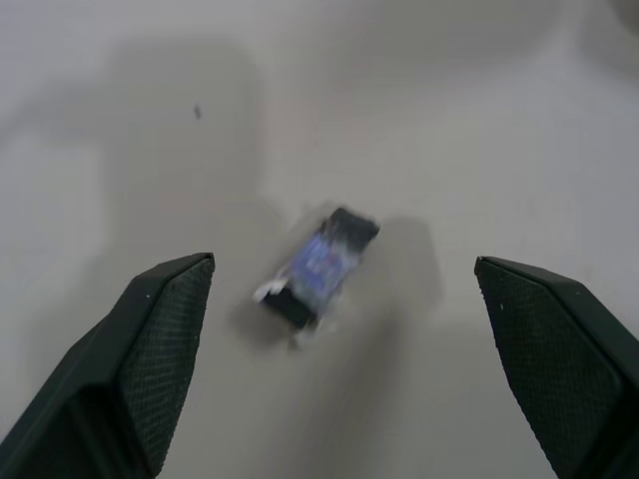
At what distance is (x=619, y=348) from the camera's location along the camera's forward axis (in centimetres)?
6.1

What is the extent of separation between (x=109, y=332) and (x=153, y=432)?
19mm

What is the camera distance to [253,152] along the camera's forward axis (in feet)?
0.467

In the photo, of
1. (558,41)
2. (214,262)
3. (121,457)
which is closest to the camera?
(121,457)

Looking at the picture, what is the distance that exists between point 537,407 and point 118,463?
7.5 cm

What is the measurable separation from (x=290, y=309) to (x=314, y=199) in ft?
0.140

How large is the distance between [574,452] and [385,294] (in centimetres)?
6.8

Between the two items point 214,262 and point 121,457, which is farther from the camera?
point 214,262

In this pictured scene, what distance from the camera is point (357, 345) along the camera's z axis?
0.124m

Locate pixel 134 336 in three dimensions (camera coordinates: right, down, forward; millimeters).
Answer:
(-29, 15, 62)

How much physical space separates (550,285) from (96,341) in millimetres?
80

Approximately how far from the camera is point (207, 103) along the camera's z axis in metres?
0.148

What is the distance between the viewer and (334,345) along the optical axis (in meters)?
0.125

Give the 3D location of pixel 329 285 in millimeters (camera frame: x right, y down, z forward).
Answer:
(3, 13, 114)

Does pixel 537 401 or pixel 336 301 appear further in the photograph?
pixel 336 301

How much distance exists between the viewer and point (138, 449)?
0.062 metres

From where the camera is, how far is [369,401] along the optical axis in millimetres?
119

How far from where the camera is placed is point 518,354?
0.270ft

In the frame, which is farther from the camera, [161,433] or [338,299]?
[338,299]

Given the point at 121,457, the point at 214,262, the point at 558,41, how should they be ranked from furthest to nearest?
the point at 558,41
the point at 214,262
the point at 121,457

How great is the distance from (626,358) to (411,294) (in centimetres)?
6.9

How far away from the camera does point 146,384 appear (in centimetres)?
6.4

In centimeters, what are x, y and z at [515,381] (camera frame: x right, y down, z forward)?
(4.2, 3.0, 8.3)
